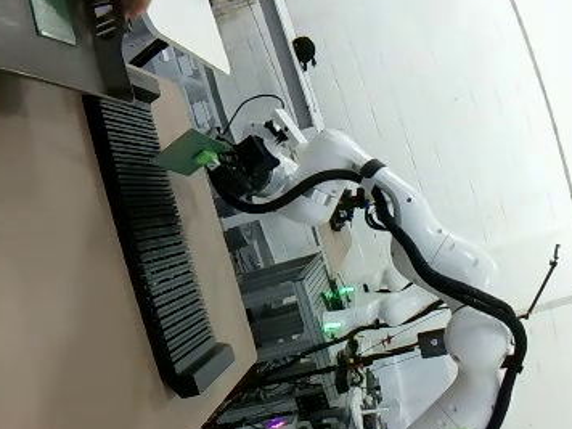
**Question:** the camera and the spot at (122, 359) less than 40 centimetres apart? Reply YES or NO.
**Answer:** NO

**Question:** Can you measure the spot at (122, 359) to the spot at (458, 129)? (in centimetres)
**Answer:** Just about 377.5 centimetres.

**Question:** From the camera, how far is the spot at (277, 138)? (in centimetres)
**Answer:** 99.3 centimetres from the camera.

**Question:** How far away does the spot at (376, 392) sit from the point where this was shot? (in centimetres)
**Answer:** Around 271.8 centimetres.

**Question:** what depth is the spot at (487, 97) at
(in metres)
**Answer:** Looks like 4.002 metres.

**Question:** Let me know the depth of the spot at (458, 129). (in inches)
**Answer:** Estimated at 160.4 inches.

